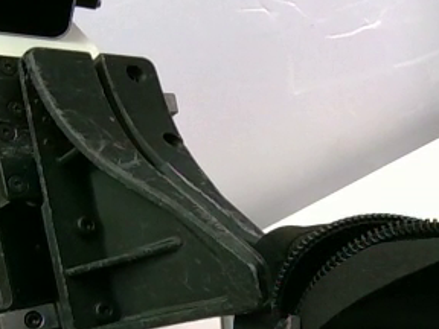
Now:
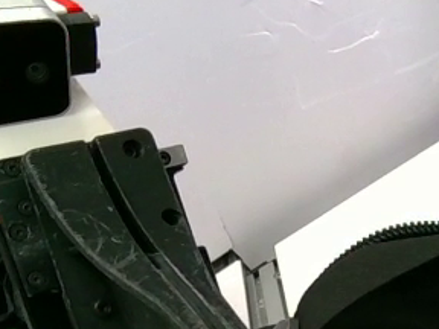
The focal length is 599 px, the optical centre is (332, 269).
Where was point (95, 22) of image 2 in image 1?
moved
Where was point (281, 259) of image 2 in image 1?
hidden
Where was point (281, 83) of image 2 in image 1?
[275, 64]
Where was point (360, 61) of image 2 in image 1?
[359, 50]
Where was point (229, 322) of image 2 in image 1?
moved
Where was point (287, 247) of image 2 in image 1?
hidden
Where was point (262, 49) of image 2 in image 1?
[259, 27]
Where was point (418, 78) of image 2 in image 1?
[417, 74]
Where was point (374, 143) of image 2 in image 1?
[365, 138]
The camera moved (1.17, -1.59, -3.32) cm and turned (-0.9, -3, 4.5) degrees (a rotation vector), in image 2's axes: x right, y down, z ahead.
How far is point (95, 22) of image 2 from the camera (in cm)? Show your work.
In image 1: it moved, so can't triangulate
Depth ≈ 23.6 cm
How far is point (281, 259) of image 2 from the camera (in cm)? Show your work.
In image 1: hidden, so can't triangulate
Depth ≈ 71.1 cm
